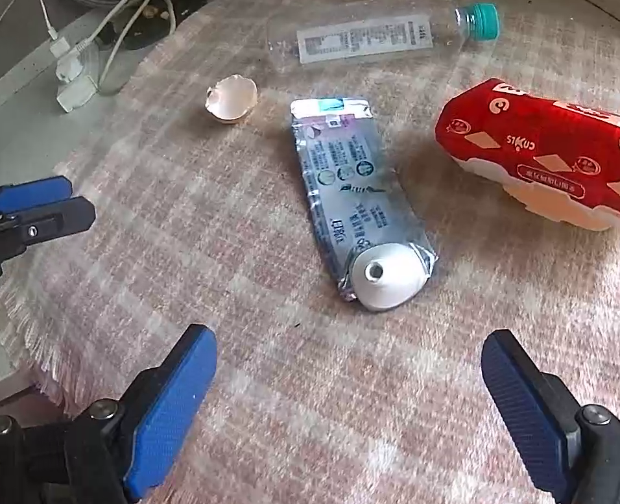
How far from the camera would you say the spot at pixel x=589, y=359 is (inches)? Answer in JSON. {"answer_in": 6.0}
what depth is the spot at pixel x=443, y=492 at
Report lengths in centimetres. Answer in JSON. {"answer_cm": 14.5}
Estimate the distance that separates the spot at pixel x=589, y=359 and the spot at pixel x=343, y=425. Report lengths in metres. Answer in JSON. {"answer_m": 0.122}
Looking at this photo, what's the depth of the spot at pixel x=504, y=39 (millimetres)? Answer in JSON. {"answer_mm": 286}
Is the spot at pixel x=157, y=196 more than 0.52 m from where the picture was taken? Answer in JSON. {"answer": false}
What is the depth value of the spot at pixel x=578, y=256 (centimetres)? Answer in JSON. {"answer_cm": 17.8}
